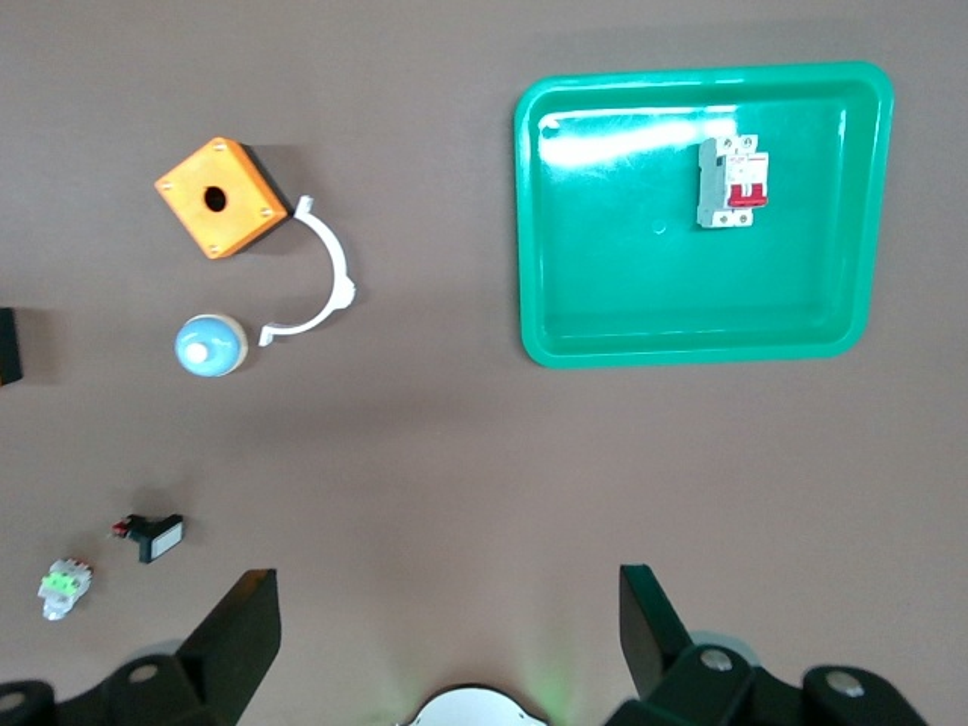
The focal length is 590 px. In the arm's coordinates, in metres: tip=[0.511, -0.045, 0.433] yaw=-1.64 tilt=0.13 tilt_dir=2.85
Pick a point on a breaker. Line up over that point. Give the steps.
Breaker: pixel (732, 180)
Spot straight below the gripper: (484, 320)
Gap right in the picture ≈ 0.212 m
Gap up in the picture ≈ 0.129 m
Picture right, in the arm's axes = (cos(yaw), sin(yaw)) = (cos(-1.64), sin(-1.64)) = (-0.069, -0.998)
Picture up, in the arm's axes = (-sin(yaw), cos(yaw)) = (0.998, -0.069)
Move = gap right × picture right + gap up × picture up = 0.212 × (-0.069, -0.998) + 0.129 × (0.998, -0.069) = (0.114, -0.220) m
Goal = tip + move = (0.511, -0.045) + (0.114, -0.220) = (0.625, -0.265) m
Distance to move = √(0.114² + (-0.220)²) = 0.248 m
Lined up before the move (within 0.02 m)? 0.248 ≥ 0.02, so no
